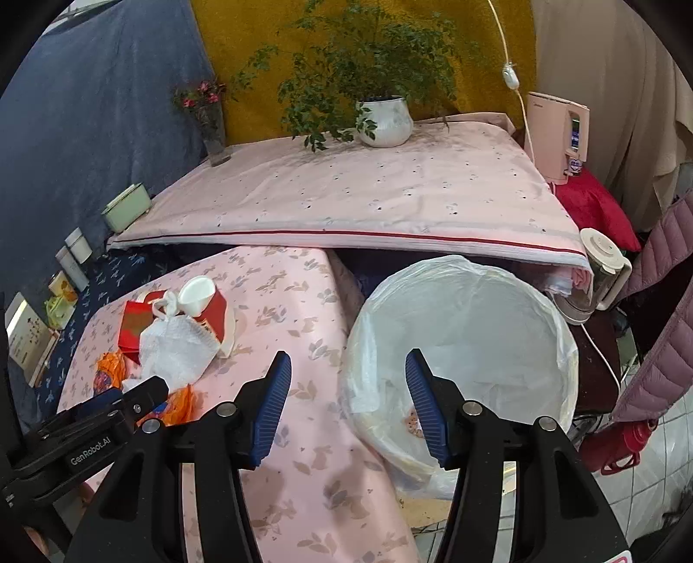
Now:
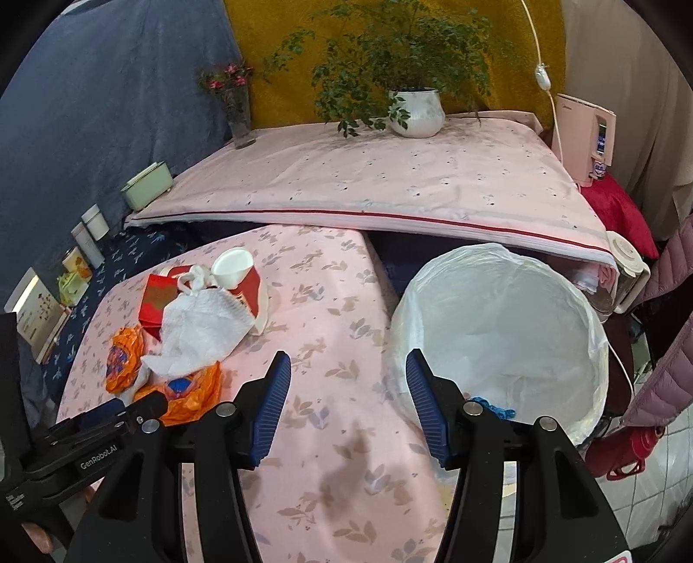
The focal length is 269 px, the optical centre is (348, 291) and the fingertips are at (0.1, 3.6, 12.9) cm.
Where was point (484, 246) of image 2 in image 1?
[444, 259]
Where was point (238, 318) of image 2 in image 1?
[205, 344]
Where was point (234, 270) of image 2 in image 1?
[198, 298]
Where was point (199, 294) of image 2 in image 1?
[170, 321]
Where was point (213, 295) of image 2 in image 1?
[182, 322]
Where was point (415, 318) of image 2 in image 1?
[368, 339]
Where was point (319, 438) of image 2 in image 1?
[281, 455]
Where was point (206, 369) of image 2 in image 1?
[180, 391]
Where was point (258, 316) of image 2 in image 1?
[224, 341]
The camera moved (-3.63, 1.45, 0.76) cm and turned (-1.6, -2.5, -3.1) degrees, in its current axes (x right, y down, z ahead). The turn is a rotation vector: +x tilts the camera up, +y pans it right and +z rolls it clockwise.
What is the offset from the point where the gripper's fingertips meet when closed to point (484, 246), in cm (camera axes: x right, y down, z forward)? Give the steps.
Same point in image 1: (444, 259)
Lens distortion: too large to triangulate
Depth ≈ 30.2 cm
Right of the camera ≈ 17.0 cm
Down from the camera ≈ -5.6 cm
From the fingertips = (right, down, depth) - fingertips = (17.0, -5.6, 30.2) - (0.1, 3.6, 12.9) = (16.9, -9.2, 17.3) cm
Between the fingers? no
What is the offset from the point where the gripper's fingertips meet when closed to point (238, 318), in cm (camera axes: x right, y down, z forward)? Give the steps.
Same point in image 1: (205, 344)
Lens distortion: too large to triangulate
Depth ≈ 28.2 cm
Right of the camera ≈ -12.2 cm
Down from the camera ≈ 3.1 cm
From the fingertips = (right, down, depth) - fingertips = (-12.2, 3.1, 28.2) - (0.1, 3.6, 12.9) = (-12.3, -0.5, 15.3) cm
Between the fingers? no
